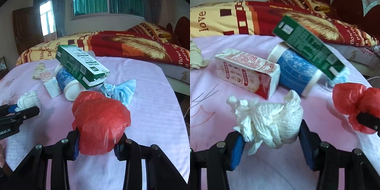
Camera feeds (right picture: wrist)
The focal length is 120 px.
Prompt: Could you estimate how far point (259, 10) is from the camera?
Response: Point (259, 10) sits about 394 millimeters away.

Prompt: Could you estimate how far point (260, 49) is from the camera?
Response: Point (260, 49) sits about 310 millimeters away.

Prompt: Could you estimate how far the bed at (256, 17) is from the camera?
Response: The bed at (256, 17) sits about 377 millimeters away.

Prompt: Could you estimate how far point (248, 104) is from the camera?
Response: Point (248, 104) sits about 98 millimeters away.

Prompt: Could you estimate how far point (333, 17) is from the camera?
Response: Point (333, 17) sits about 1081 millimeters away.

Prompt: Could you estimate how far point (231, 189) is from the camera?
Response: Point (231, 189) sits about 84 millimeters away.

